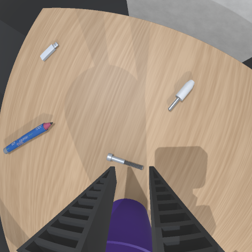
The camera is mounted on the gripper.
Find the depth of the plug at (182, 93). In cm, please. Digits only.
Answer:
15.4
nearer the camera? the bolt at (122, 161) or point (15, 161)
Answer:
bolt at (122, 161)
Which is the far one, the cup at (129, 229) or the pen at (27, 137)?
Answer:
pen
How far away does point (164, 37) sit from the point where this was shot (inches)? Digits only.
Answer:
6.4
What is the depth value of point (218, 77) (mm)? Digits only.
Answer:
156
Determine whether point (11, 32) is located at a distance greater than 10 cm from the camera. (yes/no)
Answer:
Yes
